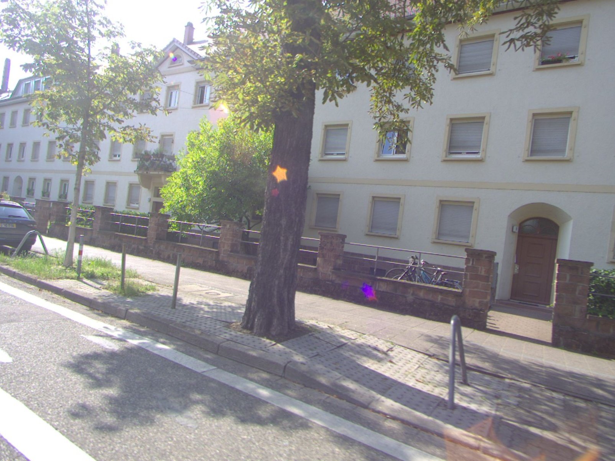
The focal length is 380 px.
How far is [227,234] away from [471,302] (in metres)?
7.16

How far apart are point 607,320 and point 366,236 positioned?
31.6ft

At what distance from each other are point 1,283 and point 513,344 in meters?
9.61

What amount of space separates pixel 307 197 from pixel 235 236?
6.74m

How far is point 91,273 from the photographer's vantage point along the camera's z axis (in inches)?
327

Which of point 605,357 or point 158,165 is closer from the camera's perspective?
point 605,357

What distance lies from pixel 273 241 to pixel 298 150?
1.23 m

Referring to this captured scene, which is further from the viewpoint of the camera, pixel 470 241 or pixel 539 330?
pixel 470 241

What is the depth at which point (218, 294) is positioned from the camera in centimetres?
834

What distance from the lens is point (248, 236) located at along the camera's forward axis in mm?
17153

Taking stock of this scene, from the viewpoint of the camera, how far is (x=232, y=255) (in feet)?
37.5

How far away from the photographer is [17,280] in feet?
25.5

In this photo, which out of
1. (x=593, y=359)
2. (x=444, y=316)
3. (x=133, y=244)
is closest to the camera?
(x=593, y=359)

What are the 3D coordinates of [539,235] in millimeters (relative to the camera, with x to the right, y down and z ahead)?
(8024, 178, 13096)

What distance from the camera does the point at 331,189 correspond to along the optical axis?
16.8 m

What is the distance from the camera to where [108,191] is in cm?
2638

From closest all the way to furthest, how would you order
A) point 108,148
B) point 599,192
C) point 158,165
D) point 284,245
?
point 284,245, point 599,192, point 158,165, point 108,148

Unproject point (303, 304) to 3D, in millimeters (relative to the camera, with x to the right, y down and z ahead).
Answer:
(-86, 1562, 8335)

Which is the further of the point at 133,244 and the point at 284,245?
the point at 133,244

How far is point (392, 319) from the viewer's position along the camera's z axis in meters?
7.66

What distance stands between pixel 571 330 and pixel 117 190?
85.1 feet

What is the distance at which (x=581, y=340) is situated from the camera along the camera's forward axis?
6802 mm

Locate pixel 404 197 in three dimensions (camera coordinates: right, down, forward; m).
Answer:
(3.86, -1.24, 15.04)
